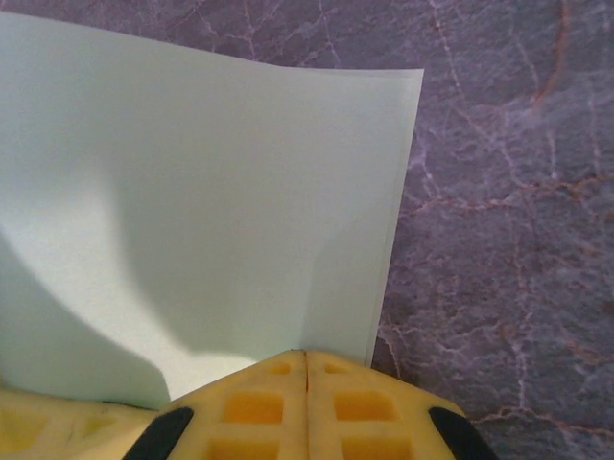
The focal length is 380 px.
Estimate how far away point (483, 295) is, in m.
0.071
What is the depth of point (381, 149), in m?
0.080
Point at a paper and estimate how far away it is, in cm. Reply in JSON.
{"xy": [199, 201], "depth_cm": 10.2}
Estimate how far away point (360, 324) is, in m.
0.085
